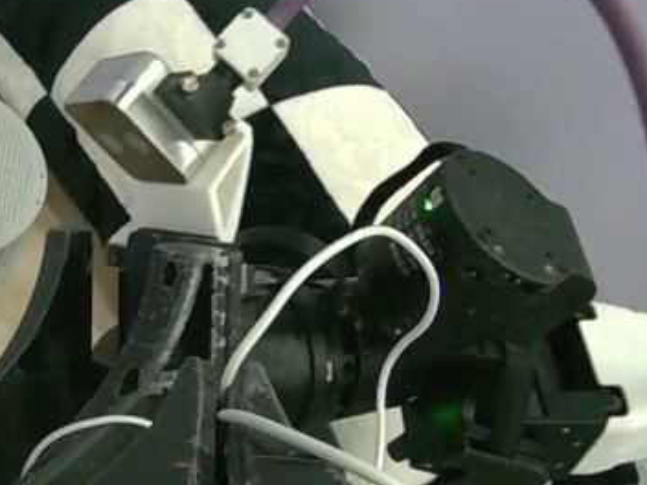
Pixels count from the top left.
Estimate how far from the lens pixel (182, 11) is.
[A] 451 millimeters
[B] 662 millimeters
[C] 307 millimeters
[B]
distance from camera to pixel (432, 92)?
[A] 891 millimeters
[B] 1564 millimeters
[A]
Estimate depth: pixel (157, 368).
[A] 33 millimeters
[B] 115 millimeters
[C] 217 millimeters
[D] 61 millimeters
[C]
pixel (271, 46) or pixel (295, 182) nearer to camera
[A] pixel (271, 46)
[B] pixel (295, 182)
[A]
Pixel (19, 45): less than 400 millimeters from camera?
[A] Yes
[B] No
[B]
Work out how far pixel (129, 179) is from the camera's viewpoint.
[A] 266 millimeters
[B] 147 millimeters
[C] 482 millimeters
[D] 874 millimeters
[A]
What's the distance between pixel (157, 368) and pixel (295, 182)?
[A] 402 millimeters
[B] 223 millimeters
[A]
